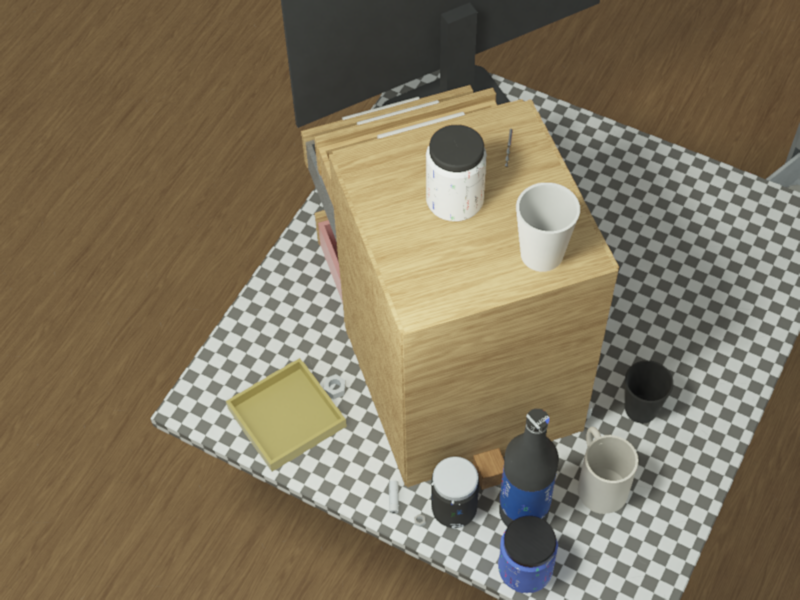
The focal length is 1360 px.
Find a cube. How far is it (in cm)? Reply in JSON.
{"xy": [489, 468], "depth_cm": 206.3}
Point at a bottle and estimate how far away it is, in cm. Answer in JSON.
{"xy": [529, 471], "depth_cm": 188.3}
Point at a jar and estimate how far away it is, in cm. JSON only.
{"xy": [455, 172], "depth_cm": 171.6}
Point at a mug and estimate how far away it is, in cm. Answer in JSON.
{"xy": [609, 466], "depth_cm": 209.2}
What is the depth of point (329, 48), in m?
2.180
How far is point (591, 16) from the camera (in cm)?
378.0
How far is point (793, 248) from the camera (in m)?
2.323
